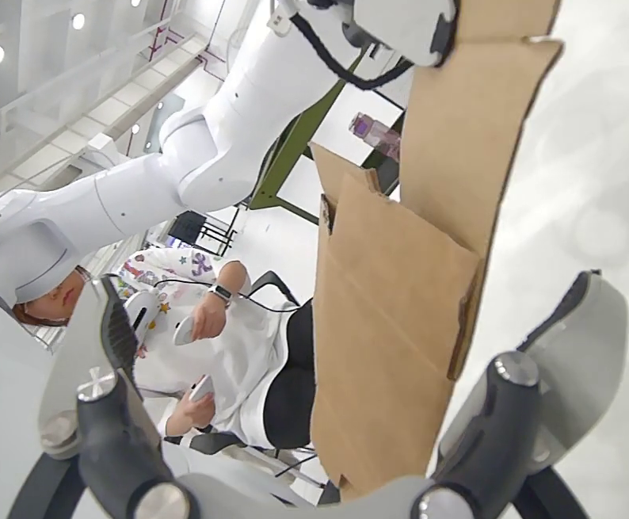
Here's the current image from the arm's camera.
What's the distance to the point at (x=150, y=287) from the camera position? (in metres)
about 0.972 meters

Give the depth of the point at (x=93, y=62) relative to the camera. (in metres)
about 5.268 meters

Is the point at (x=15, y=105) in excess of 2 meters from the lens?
yes

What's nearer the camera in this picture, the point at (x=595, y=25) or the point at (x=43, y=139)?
the point at (x=595, y=25)

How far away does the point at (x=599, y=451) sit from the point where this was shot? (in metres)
about 0.219 meters

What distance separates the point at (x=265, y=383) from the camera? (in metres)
about 0.932 meters

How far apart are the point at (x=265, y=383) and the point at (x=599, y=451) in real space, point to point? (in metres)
about 0.793 meters

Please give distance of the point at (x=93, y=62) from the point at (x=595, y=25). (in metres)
about 6.607 meters

